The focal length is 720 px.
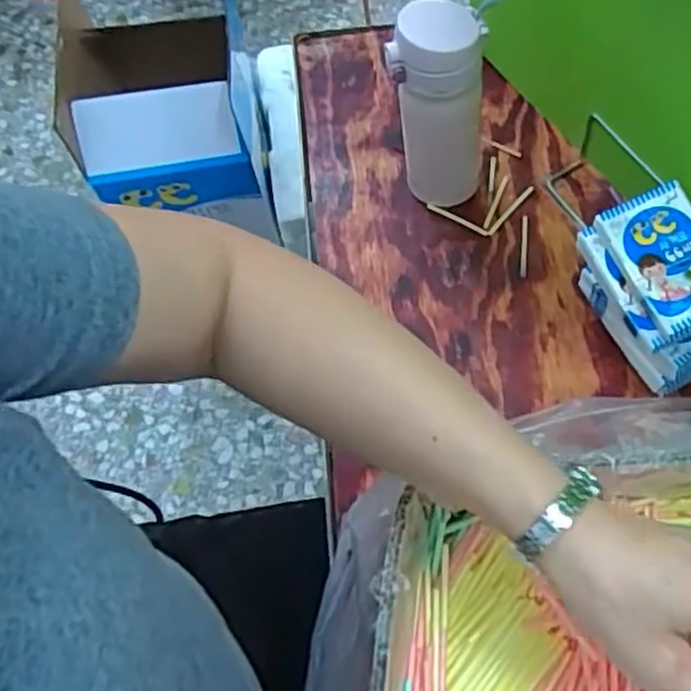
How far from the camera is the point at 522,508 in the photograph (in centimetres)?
32.6

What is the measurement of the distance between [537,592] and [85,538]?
0.251 metres

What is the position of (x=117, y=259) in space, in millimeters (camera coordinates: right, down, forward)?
(-90, -38, 320)

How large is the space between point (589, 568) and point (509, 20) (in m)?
0.516

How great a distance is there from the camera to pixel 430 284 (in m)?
0.625

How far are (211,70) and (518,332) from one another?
717 millimetres

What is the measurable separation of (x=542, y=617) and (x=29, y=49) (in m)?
1.756

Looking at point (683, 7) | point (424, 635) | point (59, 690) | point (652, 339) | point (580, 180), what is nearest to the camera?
point (59, 690)

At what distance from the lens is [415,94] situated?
1.749 ft

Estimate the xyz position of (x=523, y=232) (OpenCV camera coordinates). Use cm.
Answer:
(16.5, -10.5, 64.0)

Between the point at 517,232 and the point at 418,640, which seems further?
the point at 517,232

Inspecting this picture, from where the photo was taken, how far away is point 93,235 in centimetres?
31.7

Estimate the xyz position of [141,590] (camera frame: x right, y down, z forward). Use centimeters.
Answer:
(-7.0, 8.6, 30.4)

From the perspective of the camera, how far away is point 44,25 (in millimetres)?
1756

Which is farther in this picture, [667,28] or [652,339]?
[667,28]

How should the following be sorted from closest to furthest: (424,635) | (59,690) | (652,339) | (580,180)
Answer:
1. (59,690)
2. (424,635)
3. (652,339)
4. (580,180)

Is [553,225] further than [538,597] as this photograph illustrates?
Yes

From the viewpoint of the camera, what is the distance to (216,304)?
13.78 inches

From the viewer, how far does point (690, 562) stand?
0.301 meters

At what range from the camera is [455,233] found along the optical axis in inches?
25.60

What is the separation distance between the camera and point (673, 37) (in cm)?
58.8

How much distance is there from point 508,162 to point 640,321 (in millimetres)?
242

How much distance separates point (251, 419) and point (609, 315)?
32.27 inches
